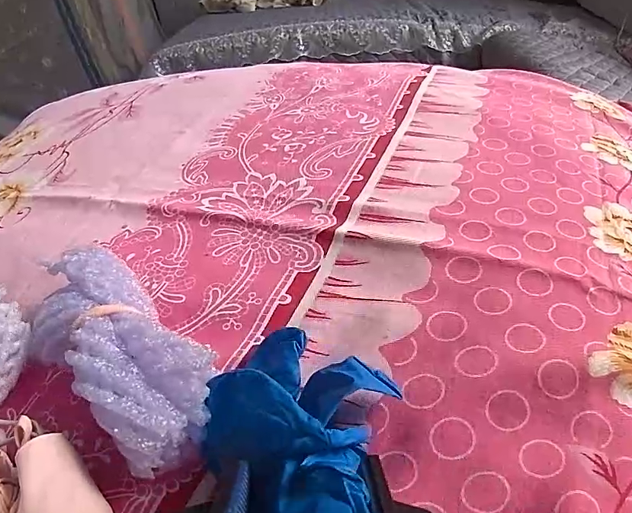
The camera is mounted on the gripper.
1. What distance is the spot at (521, 4) from the camera at, in cm? Number only.
139.7
2. Roughly how far is the spot at (521, 4) from the spot at (14, 142) in the actual scene, in cm? Number only.
162.2
3. What distance separates the blue glove near (299, 465) from the camera, in cm? Number only.
10.7
4. What depth would a depth sensor at the camera report for the spot at (434, 235), in cm? Number only.
21.0
5. Am I right that the spot at (235, 498) is closer to the camera than the spot at (372, 424), or not? (yes/no)
Yes.
